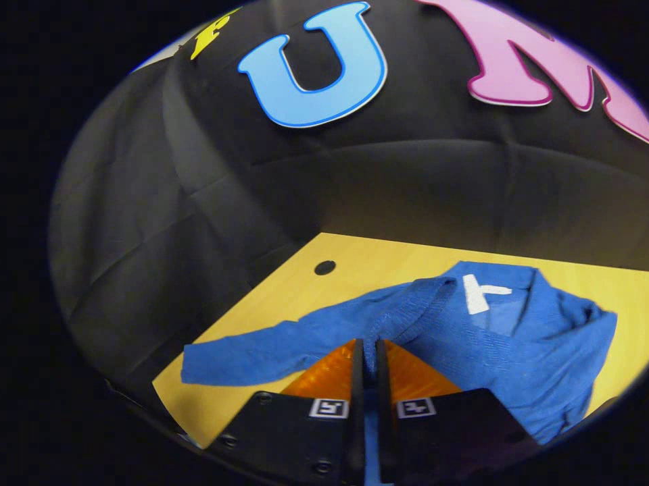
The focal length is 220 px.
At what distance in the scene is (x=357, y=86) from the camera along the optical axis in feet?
0.772

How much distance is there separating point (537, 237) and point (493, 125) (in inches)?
8.53

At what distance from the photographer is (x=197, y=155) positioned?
1.531 ft

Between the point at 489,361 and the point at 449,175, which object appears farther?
the point at 449,175

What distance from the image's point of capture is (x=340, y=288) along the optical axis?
1.209 feet

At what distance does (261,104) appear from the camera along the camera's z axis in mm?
348

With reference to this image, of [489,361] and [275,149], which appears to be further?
[275,149]

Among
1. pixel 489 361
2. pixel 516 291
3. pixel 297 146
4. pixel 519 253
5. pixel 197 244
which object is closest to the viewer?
pixel 489 361

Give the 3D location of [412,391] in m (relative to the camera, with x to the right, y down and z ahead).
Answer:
(0.032, 0.070, 0.063)

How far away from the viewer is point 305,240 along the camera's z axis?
60.8cm

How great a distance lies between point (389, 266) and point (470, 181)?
0.218 m

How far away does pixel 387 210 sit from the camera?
395 mm

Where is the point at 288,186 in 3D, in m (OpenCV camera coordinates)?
(-0.090, -0.151, 0.495)

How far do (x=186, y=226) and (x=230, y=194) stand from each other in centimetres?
22.7

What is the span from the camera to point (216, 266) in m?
0.712

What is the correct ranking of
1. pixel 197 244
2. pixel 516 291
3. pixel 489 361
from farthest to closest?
pixel 197 244 → pixel 516 291 → pixel 489 361

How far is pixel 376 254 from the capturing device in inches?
16.53

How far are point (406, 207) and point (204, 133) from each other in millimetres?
539

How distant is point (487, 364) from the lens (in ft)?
0.469

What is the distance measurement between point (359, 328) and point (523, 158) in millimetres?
343

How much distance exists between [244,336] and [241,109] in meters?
0.527

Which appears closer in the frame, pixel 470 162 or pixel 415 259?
pixel 470 162

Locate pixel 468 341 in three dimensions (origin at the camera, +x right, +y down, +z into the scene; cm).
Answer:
(15.5, 12.7, 17.8)
